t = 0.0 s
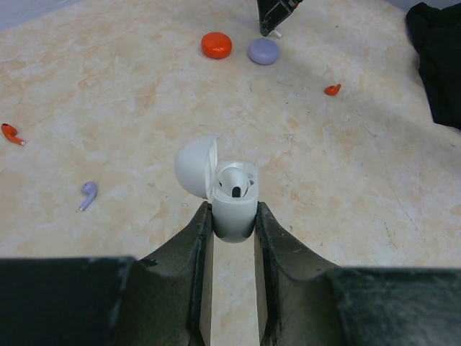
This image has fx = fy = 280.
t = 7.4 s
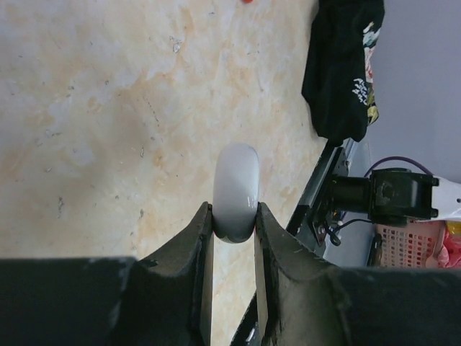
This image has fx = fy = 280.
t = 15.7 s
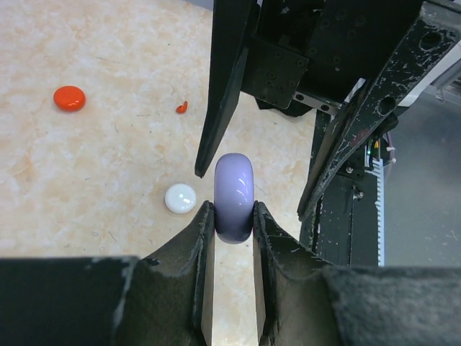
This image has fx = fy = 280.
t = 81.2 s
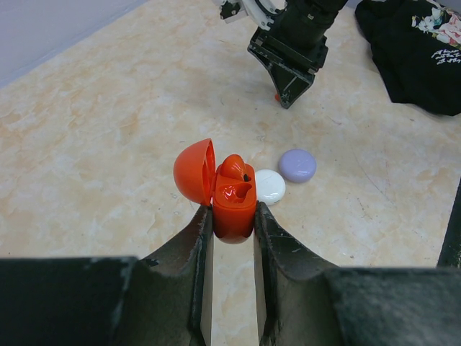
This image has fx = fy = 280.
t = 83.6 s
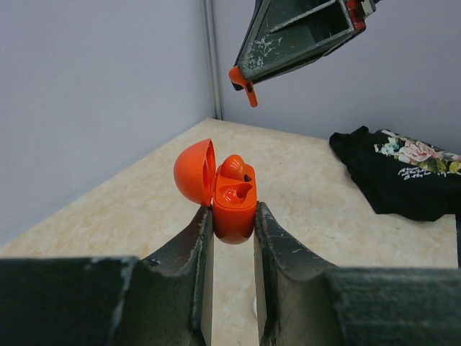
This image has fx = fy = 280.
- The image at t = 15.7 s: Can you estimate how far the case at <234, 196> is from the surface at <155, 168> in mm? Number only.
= 370
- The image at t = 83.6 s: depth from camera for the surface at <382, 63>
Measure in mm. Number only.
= 668
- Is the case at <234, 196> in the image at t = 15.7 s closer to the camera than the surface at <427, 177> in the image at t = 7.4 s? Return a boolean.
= True
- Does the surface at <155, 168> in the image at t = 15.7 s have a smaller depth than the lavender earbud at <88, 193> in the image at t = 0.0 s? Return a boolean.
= False
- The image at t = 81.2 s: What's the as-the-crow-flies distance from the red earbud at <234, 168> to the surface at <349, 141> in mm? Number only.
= 331
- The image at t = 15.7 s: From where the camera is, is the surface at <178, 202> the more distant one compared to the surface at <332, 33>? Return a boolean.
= True
